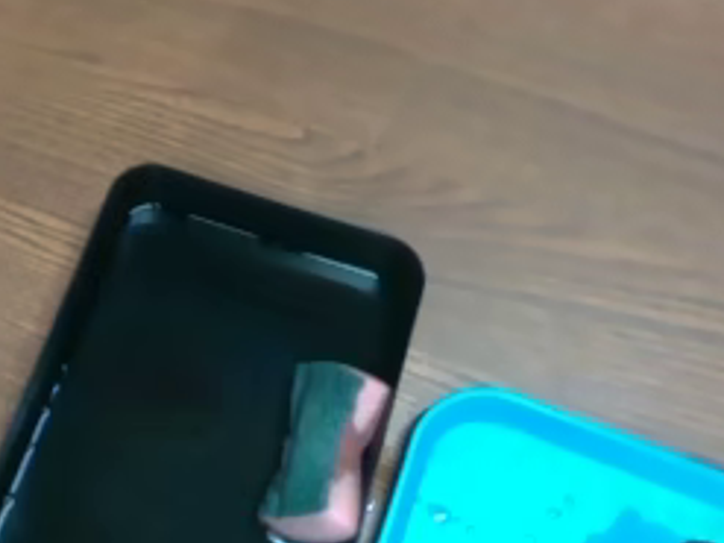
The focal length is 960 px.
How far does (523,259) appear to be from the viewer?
61.0cm

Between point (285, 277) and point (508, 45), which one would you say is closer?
point (285, 277)

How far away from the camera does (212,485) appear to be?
1.659ft

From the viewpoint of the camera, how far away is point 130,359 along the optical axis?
52.6 cm

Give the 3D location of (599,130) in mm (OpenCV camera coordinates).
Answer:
(154, -94, 667)

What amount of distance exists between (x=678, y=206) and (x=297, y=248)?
0.827 feet

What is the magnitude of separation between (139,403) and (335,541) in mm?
130

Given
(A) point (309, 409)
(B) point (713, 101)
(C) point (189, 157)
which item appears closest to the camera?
(A) point (309, 409)

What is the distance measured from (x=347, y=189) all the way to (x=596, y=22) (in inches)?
9.34

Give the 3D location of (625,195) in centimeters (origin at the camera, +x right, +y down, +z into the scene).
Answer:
(16.5, -4.9, 64.7)

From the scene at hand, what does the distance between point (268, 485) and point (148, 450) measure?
67mm

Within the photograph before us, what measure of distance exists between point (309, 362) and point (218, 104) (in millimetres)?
195

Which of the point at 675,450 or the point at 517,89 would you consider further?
the point at 517,89

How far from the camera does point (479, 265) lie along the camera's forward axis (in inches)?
23.73

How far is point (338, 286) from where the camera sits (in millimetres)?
572

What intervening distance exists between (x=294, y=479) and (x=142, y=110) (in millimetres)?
264

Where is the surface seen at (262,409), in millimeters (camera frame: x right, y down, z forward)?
(-57, 76, 530)

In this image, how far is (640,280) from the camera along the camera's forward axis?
620 millimetres

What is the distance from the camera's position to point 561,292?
0.61 metres

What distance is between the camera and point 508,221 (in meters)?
0.62

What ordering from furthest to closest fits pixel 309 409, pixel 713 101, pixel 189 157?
1. pixel 713 101
2. pixel 189 157
3. pixel 309 409

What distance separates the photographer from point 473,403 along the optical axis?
548 mm
